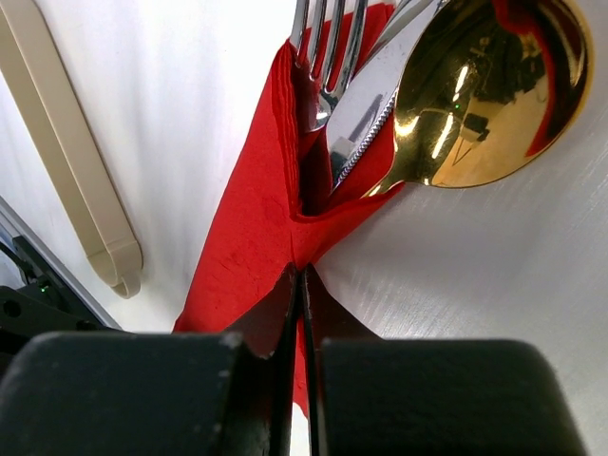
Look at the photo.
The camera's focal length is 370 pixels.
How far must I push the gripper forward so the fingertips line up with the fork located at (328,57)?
It's 1.0 inches.
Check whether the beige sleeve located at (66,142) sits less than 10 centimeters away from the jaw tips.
No
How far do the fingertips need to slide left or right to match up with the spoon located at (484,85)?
About 1.7 inches to the right.
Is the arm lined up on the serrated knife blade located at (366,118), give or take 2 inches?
No
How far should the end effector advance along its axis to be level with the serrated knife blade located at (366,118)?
Close to 0.4 inches.
